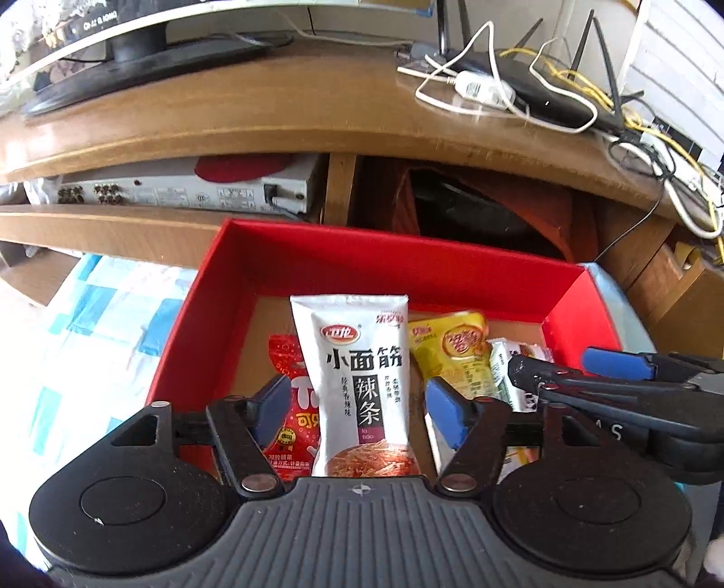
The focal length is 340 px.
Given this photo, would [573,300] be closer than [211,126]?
No

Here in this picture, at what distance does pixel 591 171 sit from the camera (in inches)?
8.55

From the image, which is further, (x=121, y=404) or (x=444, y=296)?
(x=444, y=296)

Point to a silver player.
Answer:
(182, 190)

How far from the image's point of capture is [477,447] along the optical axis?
7.3 cm

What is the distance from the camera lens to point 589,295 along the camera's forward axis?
0.729ft

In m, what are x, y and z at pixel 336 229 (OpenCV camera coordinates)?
(-0.017, -0.051, 0.224)

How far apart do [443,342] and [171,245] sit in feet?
0.782

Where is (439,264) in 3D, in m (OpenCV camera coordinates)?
(0.056, -0.029, 0.238)

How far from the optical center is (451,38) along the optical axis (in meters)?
0.387

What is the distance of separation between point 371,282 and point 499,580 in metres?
0.228

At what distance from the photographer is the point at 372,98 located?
236 mm

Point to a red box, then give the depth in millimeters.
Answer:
(316, 261), 242 millimeters

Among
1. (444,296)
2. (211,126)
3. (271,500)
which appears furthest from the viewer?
(444,296)

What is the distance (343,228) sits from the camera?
0.226 meters

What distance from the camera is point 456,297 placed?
263 millimetres

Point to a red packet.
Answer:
(293, 408)

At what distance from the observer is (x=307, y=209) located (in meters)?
0.284

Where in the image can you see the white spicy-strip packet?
(363, 385)

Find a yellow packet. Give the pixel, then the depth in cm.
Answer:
(453, 348), 23.4 cm

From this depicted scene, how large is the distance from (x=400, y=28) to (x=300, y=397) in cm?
61.3

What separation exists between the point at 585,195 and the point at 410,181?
0.329 meters

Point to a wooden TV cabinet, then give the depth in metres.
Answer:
(272, 113), 0.201 metres
